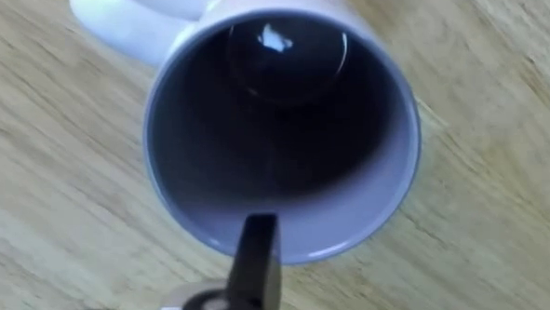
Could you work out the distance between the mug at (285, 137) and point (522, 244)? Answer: About 15.6cm.
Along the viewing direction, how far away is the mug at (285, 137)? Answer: About 31.1cm.
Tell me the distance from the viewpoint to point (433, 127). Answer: About 34.2cm.
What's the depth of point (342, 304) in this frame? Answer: About 38.9cm.
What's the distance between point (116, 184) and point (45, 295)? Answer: About 8.3cm.
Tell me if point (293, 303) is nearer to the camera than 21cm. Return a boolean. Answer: False
